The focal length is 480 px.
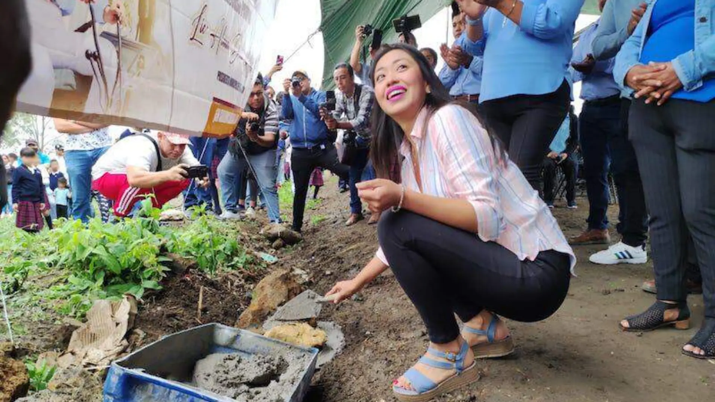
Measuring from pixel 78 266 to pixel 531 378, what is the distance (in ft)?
9.53

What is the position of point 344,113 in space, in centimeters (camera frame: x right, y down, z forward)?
(-15, -98, 540)

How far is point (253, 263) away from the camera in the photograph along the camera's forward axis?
14.3 ft

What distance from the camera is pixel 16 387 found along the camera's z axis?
193 centimetres

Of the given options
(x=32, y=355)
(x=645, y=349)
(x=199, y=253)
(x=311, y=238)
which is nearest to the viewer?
(x=645, y=349)

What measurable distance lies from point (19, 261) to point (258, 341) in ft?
7.10

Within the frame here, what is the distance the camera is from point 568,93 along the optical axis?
268 cm

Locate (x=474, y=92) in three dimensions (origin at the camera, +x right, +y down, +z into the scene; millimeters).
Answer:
(1019, -947, 4172)

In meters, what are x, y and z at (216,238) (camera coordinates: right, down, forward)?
(-1.20, 0.32, 4.07)

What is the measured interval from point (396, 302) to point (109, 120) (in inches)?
76.3

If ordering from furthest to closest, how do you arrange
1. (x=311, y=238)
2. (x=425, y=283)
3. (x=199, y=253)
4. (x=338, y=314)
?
(x=311, y=238) > (x=199, y=253) > (x=338, y=314) > (x=425, y=283)

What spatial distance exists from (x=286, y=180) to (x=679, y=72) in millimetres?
11694

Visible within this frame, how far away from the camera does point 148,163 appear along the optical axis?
3.88m

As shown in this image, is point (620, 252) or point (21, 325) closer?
point (21, 325)

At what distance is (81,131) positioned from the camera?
3594 millimetres

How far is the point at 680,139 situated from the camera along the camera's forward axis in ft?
6.34

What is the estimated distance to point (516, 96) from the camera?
2623 millimetres

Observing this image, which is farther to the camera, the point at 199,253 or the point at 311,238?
the point at 311,238

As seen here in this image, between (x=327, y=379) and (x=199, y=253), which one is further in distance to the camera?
(x=199, y=253)

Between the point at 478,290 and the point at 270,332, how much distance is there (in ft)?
3.98

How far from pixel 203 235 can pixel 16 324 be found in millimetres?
1471

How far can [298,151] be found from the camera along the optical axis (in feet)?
17.9

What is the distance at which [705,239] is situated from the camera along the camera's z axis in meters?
1.89
